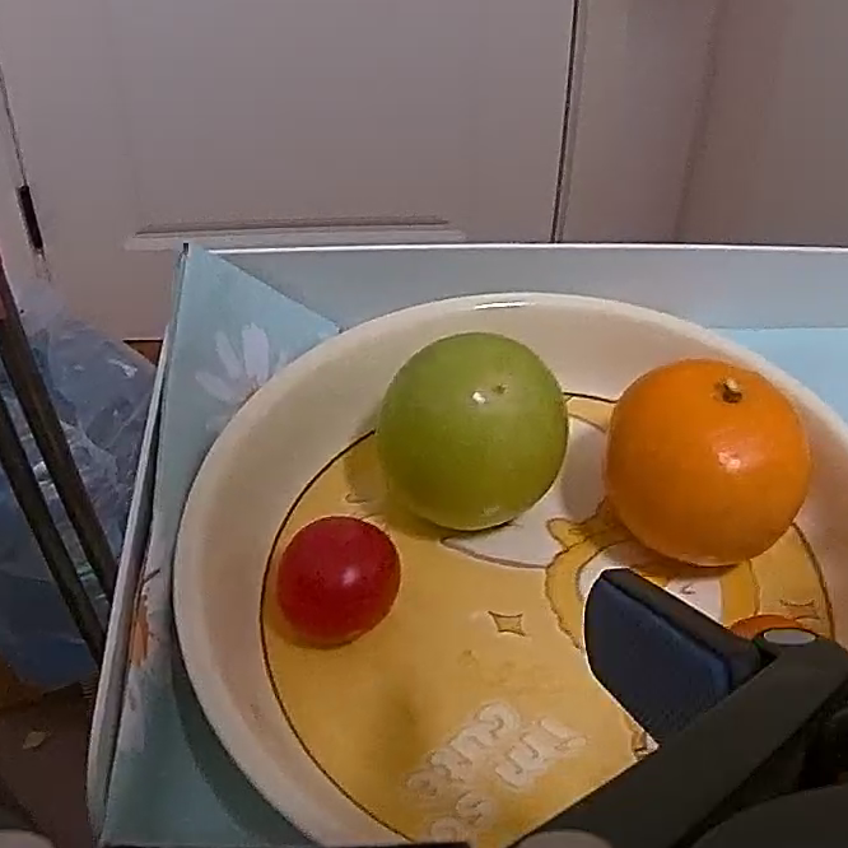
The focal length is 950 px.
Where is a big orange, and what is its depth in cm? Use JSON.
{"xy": [709, 455], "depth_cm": 22.4}
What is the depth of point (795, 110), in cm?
89.5
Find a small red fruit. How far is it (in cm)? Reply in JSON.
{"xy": [341, 569], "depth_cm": 22.9}
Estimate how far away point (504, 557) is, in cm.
25.9
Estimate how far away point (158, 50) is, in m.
1.156
